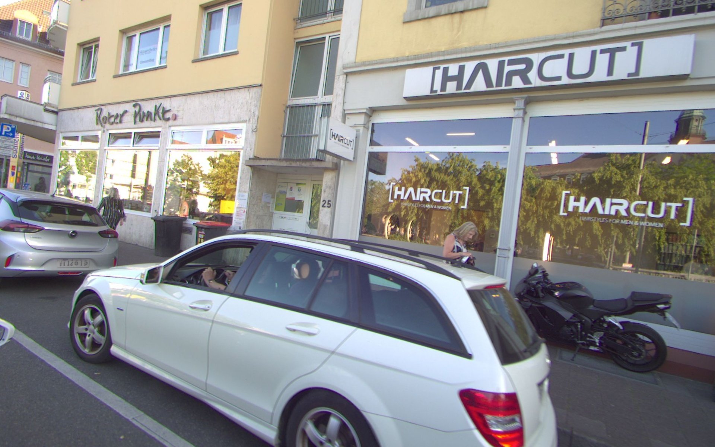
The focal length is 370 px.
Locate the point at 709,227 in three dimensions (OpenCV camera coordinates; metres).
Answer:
(8.07, -0.15, 8.46)

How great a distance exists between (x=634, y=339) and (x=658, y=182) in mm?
6432

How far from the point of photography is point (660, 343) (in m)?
4.45

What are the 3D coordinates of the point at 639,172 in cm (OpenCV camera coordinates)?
(701, -148, 919)

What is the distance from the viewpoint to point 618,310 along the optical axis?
453cm

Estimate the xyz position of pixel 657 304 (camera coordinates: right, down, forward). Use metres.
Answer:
(3.48, 0.80, 4.29)

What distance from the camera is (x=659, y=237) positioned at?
348 inches

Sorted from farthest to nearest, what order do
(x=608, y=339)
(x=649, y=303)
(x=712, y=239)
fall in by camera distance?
1. (x=712, y=239)
2. (x=608, y=339)
3. (x=649, y=303)

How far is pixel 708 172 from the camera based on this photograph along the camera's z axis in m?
8.52

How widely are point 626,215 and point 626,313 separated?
1.44 m

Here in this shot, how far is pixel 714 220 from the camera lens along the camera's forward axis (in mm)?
8274

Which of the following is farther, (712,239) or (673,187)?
(673,187)

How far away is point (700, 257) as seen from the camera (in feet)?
26.0

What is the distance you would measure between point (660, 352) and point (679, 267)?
575cm

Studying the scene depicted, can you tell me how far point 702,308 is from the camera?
478 centimetres

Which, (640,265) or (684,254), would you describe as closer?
(684,254)

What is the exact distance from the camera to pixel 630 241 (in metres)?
9.18

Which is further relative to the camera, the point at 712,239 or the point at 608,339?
the point at 712,239

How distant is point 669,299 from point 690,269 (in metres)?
5.17

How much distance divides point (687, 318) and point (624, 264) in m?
4.96

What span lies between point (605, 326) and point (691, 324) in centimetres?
126

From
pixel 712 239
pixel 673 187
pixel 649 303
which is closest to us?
pixel 649 303

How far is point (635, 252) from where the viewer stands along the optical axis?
30.0 ft
